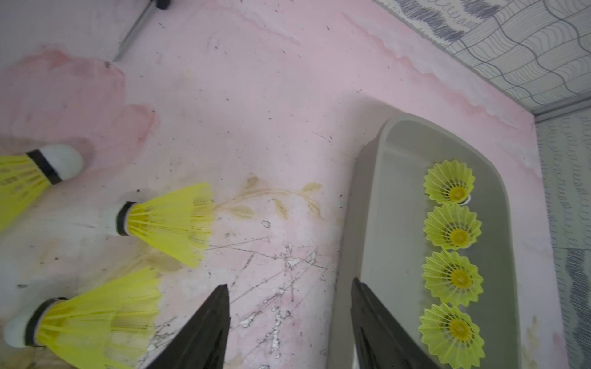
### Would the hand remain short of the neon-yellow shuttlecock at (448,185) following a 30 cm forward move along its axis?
No.

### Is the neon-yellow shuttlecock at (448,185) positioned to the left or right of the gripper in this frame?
Right.

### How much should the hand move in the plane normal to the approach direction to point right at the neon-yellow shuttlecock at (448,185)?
Right by 23.8 cm, down by 6.0 cm.

